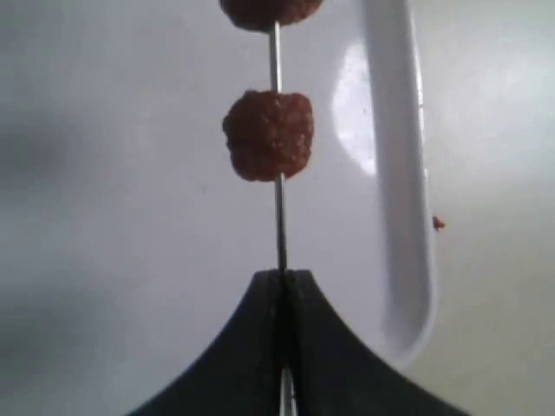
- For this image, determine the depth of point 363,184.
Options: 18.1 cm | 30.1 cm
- 18.1 cm
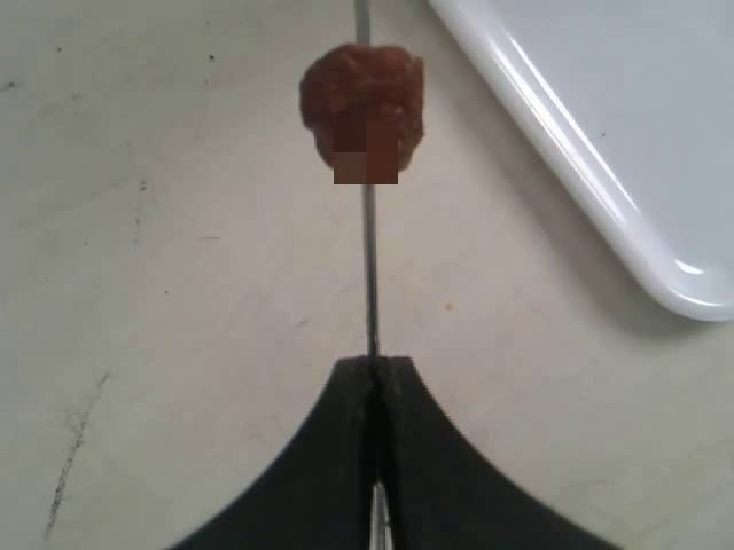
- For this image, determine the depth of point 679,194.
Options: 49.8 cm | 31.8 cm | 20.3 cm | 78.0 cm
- 20.3 cm
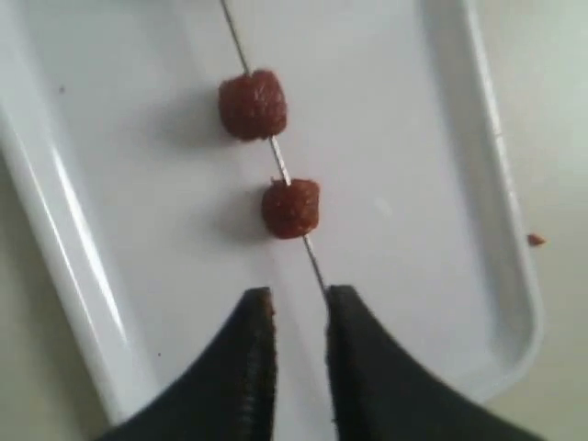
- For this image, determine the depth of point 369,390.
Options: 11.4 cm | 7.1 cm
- 7.1 cm
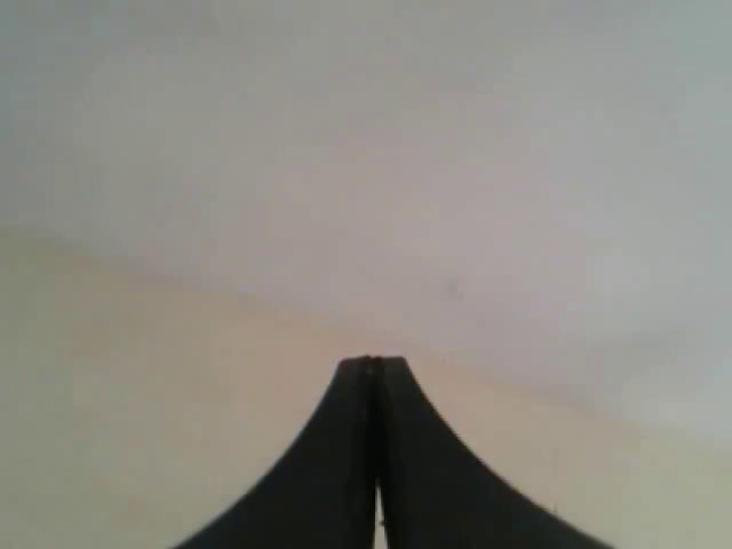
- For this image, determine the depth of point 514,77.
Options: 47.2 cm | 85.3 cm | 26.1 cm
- 47.2 cm
